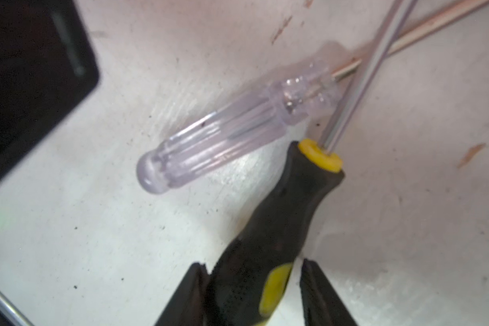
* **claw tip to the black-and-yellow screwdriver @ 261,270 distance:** 13 millimeters.
